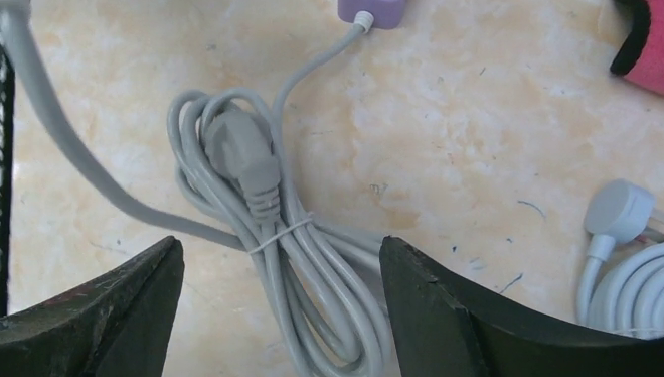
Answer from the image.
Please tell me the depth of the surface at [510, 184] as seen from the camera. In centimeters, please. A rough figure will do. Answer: Looks like 30 centimeters.
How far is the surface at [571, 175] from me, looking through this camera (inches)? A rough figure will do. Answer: About 12 inches.
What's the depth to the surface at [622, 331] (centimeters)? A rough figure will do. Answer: Approximately 23 centimeters.
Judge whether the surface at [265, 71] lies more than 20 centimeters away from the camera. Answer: Yep.
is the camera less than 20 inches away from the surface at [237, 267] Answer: Yep.
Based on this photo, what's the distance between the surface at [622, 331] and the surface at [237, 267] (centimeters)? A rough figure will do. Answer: About 22 centimeters.
